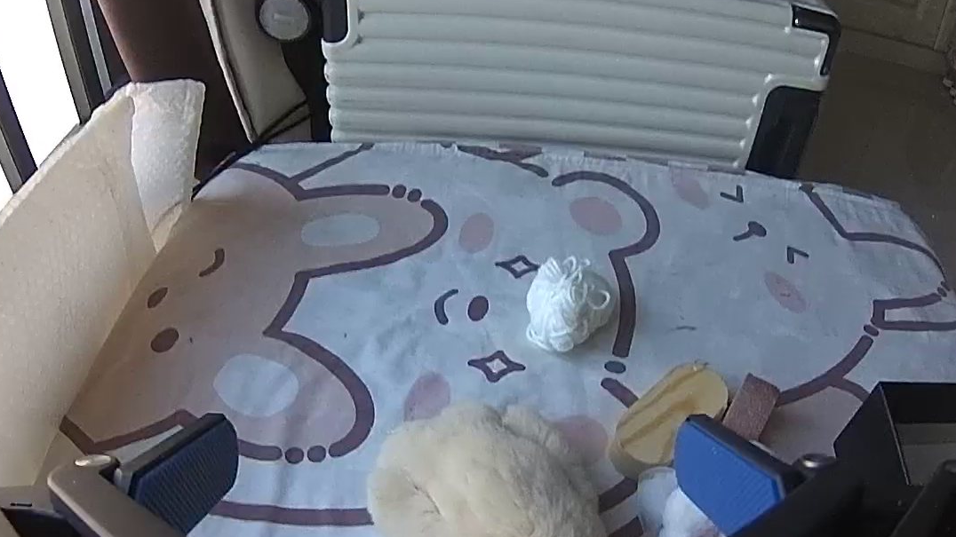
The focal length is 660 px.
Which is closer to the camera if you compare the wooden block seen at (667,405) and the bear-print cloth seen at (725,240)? wooden block
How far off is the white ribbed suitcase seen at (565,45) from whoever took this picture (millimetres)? 557
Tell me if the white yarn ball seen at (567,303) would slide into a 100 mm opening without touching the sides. Yes
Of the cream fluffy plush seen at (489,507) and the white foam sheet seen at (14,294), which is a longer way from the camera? white foam sheet
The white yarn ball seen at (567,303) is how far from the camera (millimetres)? 431
